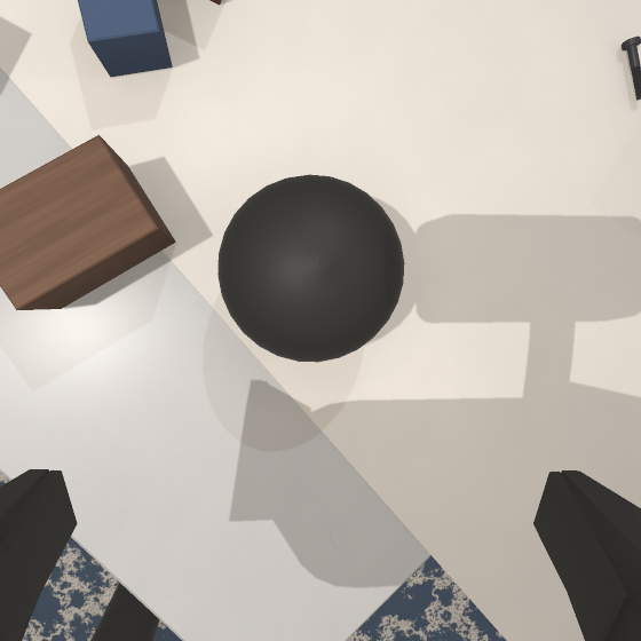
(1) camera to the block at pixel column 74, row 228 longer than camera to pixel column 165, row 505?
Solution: No.
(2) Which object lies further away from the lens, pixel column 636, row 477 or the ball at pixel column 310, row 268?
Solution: pixel column 636, row 477
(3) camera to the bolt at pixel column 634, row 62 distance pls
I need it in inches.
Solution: 8.6
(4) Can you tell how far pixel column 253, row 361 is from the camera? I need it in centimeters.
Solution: 20.7
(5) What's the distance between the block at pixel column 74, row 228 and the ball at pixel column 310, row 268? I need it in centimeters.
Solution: 8.2
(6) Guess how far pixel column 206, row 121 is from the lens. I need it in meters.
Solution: 0.200
